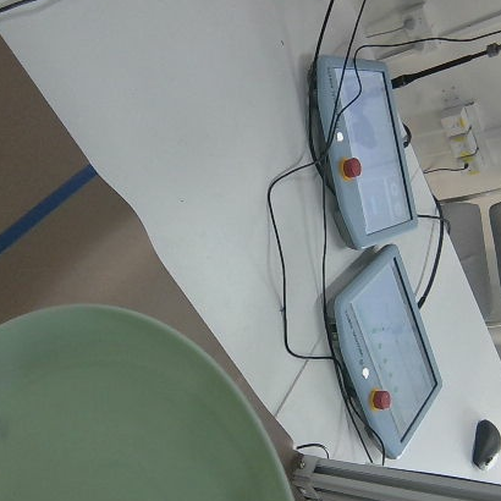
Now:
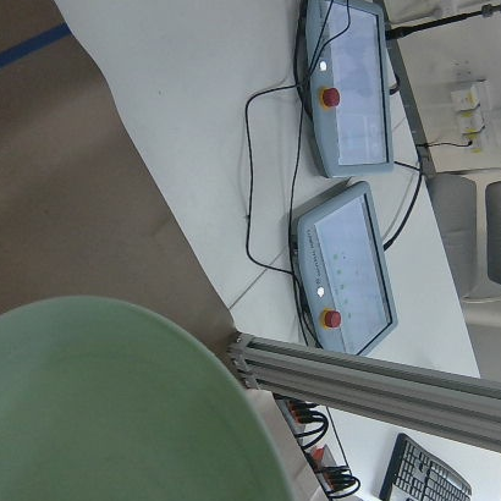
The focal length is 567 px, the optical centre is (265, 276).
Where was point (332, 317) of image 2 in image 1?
[382, 397]
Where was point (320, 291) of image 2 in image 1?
[365, 372]
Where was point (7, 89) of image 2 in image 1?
[35, 255]
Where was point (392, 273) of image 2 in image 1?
[429, 331]
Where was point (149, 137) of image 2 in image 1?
[176, 249]
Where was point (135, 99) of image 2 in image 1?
[157, 213]
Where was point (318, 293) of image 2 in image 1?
[363, 375]
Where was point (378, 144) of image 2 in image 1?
[400, 203]
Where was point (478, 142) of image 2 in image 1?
[474, 164]
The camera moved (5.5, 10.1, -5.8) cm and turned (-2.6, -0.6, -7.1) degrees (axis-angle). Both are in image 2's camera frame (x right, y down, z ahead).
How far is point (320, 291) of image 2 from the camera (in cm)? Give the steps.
Same point in image 1: (365, 372)
Lens distortion: small
With the camera's turn undone = (365, 372) rotated by (2.6, 0.6, 7.1) degrees = (359, 358)
Parallax in y = 358 - 291 = 67 px
Pixels from centre = 358 - 276 = 82 px
Depth = (focal length * move down - pixels from centre * move ahead) / parallax = (567 * 10.1 - 82 * (-5.8)) / 67 = (5726.7 - (-475.6)) / 67 = 6202.3 / 67 = 92.6 cm
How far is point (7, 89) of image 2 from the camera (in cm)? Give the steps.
Same point in image 1: (35, 255)
Lens distortion: small
With the camera's turn undone = (35, 255) rotated by (2.6, 0.6, 7.1) degrees = (47, 201)
Parallax in y = 201 - 89 = 112 px
Pixels from centre = 201 - 276 = -75 px
Depth = (focal length * move down - pixels from centre * move ahead) / parallax = (567 * 10.1 - (-75) * (-5.8)) / 112 = (5726.7 - 435) / 112 = 5291.7 / 112 = 47.2 cm
